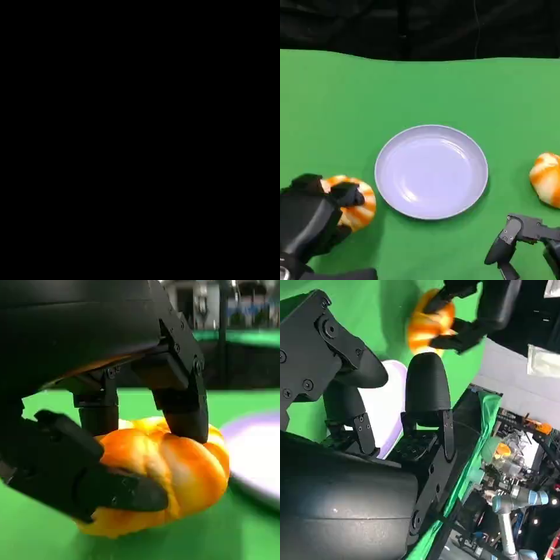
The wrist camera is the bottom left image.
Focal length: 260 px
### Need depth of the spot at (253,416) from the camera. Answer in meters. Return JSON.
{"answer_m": 0.30}

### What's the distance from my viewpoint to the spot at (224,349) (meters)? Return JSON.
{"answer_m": 0.92}

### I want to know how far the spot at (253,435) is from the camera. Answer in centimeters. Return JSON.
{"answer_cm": 28}

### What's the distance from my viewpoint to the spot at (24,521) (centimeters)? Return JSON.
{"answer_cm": 20}

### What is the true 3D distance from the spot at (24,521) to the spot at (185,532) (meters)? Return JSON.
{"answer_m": 0.12}

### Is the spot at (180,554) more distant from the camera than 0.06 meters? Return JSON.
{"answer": true}

